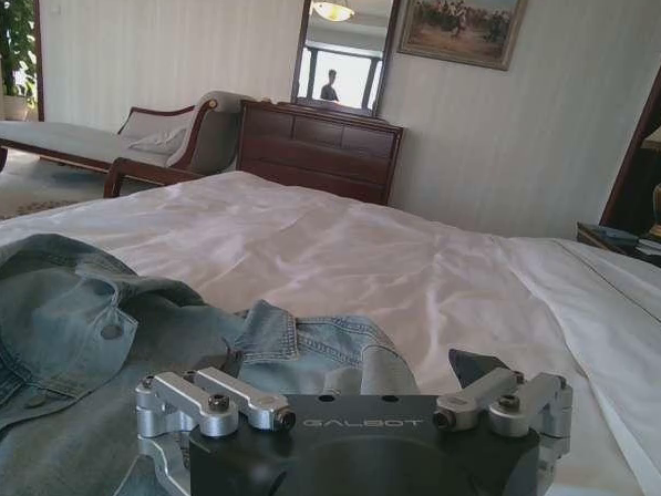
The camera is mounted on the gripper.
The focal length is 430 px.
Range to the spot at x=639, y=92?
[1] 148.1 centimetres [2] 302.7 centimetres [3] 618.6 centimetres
2
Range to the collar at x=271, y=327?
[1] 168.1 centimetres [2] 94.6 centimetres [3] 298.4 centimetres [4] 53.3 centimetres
4
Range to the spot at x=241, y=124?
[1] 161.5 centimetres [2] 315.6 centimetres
2
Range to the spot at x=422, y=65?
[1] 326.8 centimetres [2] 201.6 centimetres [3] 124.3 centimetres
1
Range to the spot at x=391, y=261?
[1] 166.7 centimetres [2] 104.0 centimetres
2
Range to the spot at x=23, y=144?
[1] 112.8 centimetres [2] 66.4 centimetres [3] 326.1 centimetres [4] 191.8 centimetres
3
